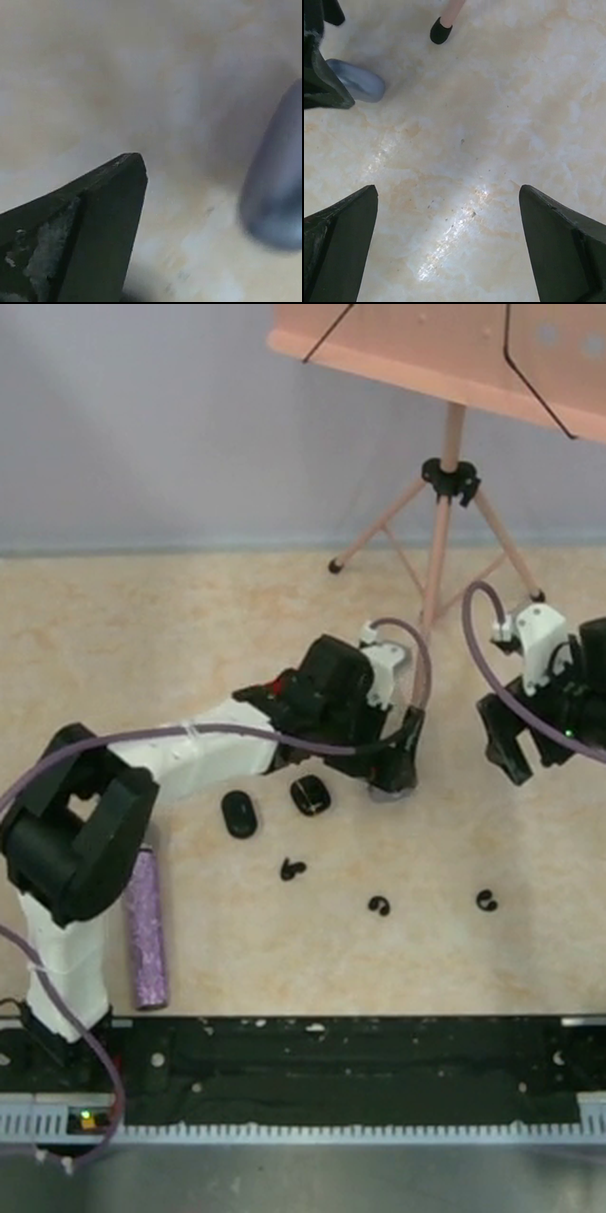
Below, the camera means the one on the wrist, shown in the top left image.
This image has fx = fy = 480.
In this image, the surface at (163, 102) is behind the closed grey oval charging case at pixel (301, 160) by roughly 3.2 centimetres.
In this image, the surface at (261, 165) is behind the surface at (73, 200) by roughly 5.0 centimetres.
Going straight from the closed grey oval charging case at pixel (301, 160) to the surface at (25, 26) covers 10.2 centimetres.
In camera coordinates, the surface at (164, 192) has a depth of 19.1 centimetres.
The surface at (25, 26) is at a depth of 17.3 centimetres.
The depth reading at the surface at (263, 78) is 18.1 centimetres.
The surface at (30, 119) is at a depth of 18.1 centimetres.
